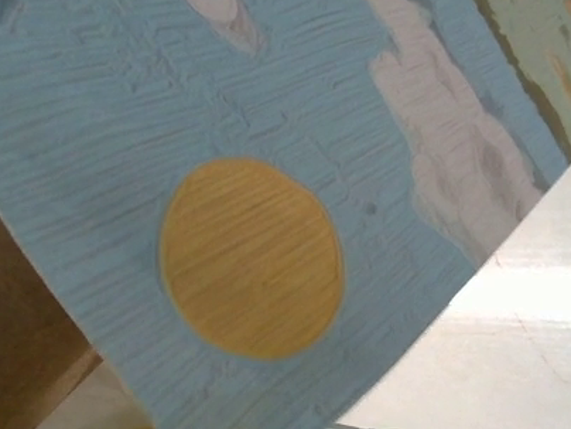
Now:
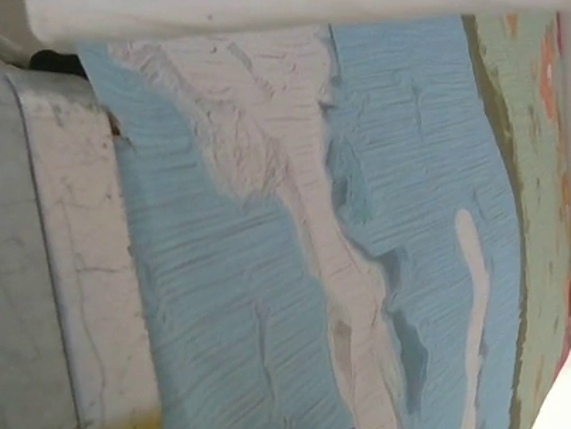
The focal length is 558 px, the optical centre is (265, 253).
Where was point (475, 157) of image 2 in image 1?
out of view
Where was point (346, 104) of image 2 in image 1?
out of view
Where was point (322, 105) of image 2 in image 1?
out of view
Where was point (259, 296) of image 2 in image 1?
out of view
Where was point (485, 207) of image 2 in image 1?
out of view
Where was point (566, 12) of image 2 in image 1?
out of view
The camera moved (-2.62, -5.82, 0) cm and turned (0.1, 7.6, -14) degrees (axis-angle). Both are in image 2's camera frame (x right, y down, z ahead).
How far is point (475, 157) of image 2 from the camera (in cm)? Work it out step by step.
In image 1: out of view, so can't triangulate
Estimated depth ≈ 14.5 cm
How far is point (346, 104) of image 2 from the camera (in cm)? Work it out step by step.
In image 1: out of view, so can't triangulate
Estimated depth ≈ 10.6 cm
